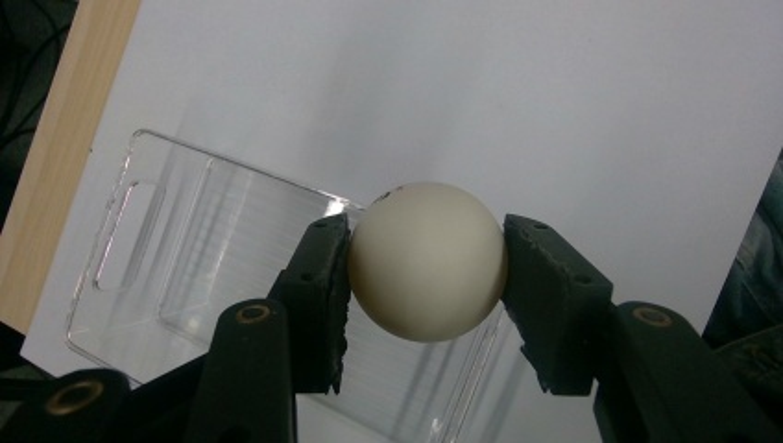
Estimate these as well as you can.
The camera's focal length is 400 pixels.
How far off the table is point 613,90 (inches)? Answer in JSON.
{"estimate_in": 0.0}
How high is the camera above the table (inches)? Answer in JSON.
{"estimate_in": 11.7}
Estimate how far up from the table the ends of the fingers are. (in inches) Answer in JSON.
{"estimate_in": 7.2}
